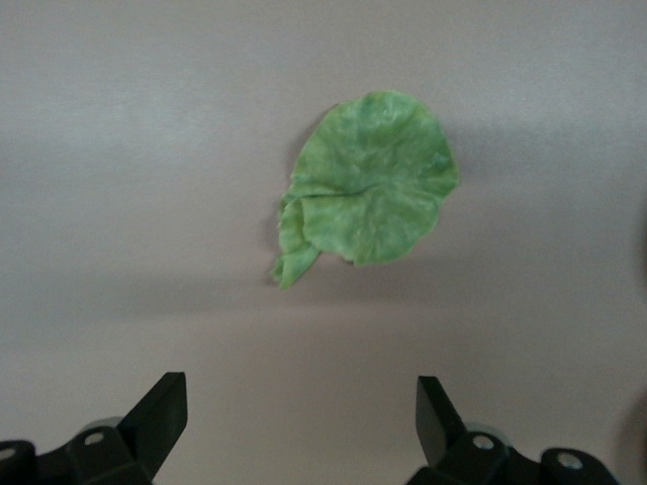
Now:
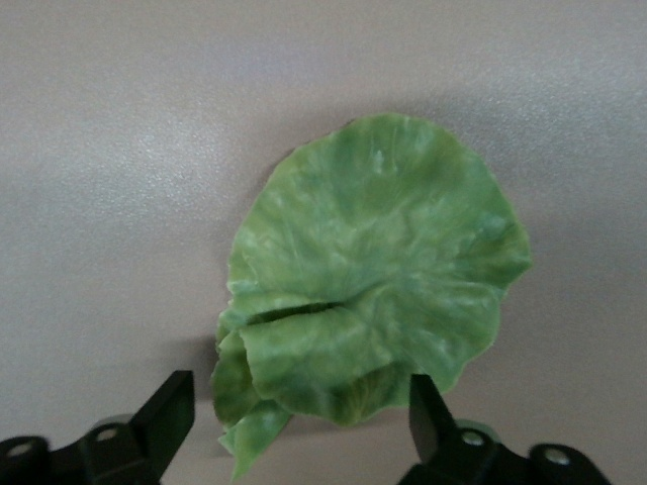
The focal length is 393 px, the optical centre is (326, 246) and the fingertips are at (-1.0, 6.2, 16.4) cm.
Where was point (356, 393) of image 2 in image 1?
[357, 243]
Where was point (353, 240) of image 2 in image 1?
[364, 159]
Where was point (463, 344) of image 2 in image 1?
[417, 227]
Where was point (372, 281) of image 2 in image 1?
[371, 183]
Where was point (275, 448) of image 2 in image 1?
[303, 280]
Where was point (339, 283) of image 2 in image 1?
[353, 182]
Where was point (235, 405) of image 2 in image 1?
[288, 244]
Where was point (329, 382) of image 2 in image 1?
[344, 233]
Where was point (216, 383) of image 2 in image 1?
[280, 229]
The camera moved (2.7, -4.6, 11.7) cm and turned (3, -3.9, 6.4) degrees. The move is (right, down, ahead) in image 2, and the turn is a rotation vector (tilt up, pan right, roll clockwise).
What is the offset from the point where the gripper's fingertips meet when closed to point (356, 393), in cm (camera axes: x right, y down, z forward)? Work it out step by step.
Match in image 1: (357, 243)
Lens distortion: small
Corrected for the turn = (357, 243) rotated by (-3, 3.9, -6.4) degrees = (385, 259)
Disparity in y = 259 - 393 = -134 px
Pixels from centre = 259 - 246 = 13 px
Depth = (focal length * move down - pixels from centre * move ahead) / disparity = (393 * (-4.6) - 13 * 11.7) / (-134) = (-1807.8 - 152.1) / (-134) = -1959.9 / (-134) = 14.6 cm
Right of the camera = (x - centre x) * depth / focal length = (356 - 326) * 14.6 / 393 = 1.1 cm
Down from the camera = (y - centre y) * depth / focal length = (393 - 246) * 14.6 / 393 = 5.5 cm
Offset = (right, down, depth) - fingertips = (1.1, 5.5, 14.6) - (-1.0, 6.2, 16.4) = (2.1, -0.7, -1.8) cm
Between the fingers? maybe
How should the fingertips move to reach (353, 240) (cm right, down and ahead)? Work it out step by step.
Match in image 1: (364, 159)
Lens distortion: small
Corrected for the turn = (364, 159) rotated by (-3, 3.9, -6.4) degrees = (382, 175)
Disparity in y = 175 - 240 = -65 px
Pixels from centre = 175 - 246 = -71 px
Depth = (focal length * move down - pixels from centre * move ahead) / disparity = (393 * (-4.6) - (-71) * 11.7) / (-65) = (-1807.8 - (-830.7)) / (-65) = -977.1 / (-65) = 15.0 cm
Right of the camera = (x - centre x) * depth / focal length = (353 - 326) * 15.0 / 393 = 1.0 cm
Down from the camera = (y - centre y) * depth / focal length = (240 - 246) * 15.0 / 393 = -0.2 cm
Offset = (right, down, depth) - fingertips = (1.0, -0.2, 15.0) - (-1.0, 6.2, 16.4) = (2.0, -6.4, -1.4) cm
Between the fingers? no
